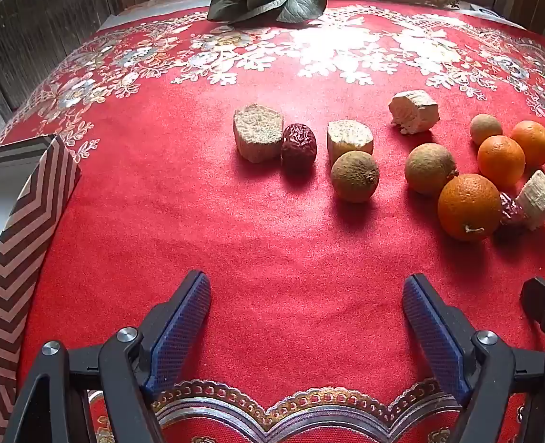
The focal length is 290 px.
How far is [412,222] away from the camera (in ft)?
0.438

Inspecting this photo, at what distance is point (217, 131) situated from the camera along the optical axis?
0.180 m

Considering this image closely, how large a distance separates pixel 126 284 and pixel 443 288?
147mm

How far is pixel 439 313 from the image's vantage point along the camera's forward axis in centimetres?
8.2

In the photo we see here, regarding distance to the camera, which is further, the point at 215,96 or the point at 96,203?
the point at 215,96

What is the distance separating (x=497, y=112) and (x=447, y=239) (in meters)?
0.151

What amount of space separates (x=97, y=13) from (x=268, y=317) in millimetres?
802

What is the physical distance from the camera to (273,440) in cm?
8.8

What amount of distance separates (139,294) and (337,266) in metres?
0.092

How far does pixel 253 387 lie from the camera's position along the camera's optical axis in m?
0.100

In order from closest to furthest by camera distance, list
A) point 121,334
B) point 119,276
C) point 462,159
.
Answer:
1. point 121,334
2. point 119,276
3. point 462,159

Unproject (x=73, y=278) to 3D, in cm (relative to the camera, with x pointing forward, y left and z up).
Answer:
(13.1, 10.8, -3.2)

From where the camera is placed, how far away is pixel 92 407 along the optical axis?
0.095 metres

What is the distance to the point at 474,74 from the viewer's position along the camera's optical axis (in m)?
0.211

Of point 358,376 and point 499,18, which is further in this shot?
point 499,18

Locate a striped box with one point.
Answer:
(10,275)

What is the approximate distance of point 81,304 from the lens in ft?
0.402

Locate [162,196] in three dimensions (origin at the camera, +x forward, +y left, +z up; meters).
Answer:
(0.155, 0.061, 0.013)
